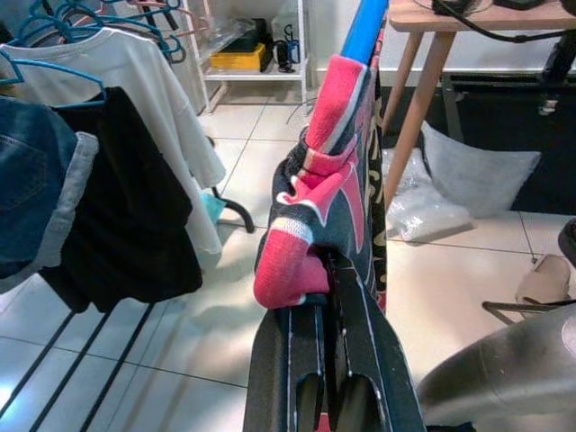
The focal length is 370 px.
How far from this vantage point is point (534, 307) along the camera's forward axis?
36.19 inches

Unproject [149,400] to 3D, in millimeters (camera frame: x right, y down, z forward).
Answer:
(-377, 494, 977)

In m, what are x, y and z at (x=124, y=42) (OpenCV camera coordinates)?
(-0.317, -0.327, 0.697)

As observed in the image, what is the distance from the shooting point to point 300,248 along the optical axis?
72 mm

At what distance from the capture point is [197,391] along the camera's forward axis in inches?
38.67

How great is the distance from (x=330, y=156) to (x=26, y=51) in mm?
760

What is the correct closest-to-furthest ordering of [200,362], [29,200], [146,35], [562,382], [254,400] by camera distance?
[254,400] < [562,382] < [29,200] < [146,35] < [200,362]

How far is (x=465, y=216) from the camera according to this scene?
1291mm

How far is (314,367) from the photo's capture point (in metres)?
0.065

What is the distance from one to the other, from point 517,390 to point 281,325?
1.520 feet

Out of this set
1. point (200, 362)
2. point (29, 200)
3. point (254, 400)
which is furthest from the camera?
point (200, 362)

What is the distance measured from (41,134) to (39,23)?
0.317m

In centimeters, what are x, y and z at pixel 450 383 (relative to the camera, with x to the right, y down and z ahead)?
(21.8, 23.2, 50.2)

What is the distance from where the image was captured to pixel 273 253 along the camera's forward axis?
7.1 centimetres

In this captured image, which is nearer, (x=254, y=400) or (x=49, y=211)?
(x=254, y=400)

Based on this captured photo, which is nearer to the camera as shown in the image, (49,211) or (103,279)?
(49,211)

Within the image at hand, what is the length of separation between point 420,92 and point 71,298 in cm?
96.7

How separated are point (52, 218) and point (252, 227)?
2.709 ft

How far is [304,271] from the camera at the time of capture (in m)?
0.074

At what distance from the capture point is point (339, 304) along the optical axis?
0.244 ft

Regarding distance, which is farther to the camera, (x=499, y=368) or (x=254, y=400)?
(x=499, y=368)

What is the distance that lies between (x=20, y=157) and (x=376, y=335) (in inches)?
23.04

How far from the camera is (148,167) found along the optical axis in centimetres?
69.1
